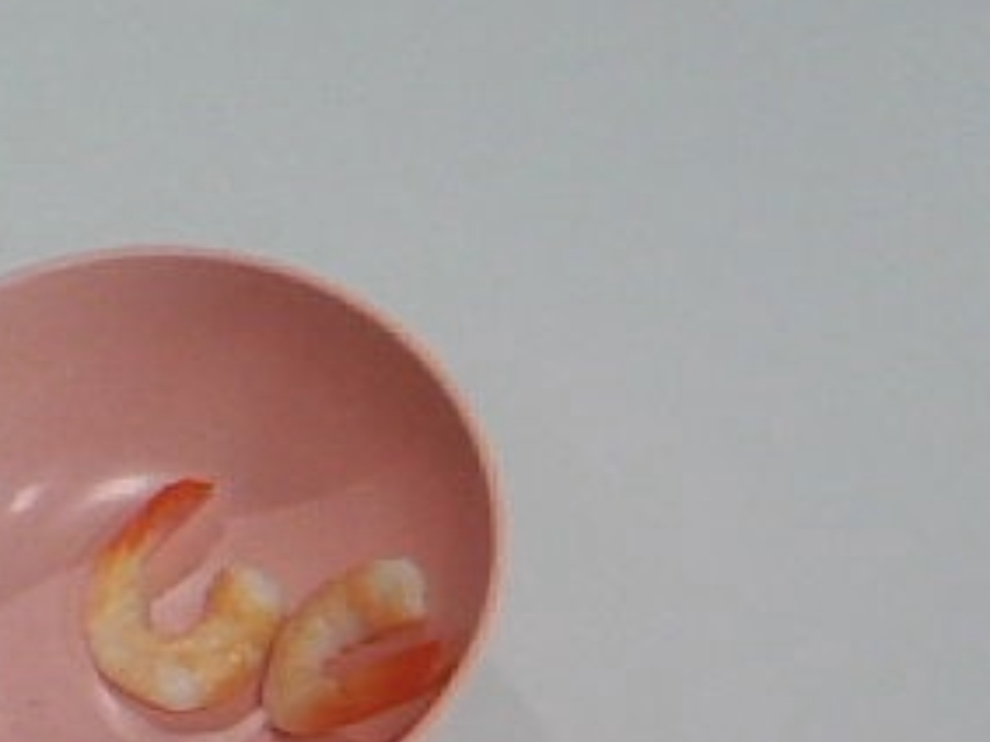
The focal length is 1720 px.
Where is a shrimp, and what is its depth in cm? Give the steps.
Position in the image: (309, 691)
Edge pixels: (265, 680), (424, 616)
Size in the image = √((424 - 265)² + (680 - 616)²) = 171 px
True size ≈ 3.7 cm
Depth = focal length × true size / size in the image = 1720 × 3.7 / 171 = 37.2 cm
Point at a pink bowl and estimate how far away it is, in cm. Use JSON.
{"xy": [99, 376], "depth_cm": 37.3}
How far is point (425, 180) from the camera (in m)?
0.454
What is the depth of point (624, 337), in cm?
42.6
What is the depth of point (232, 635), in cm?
36.8
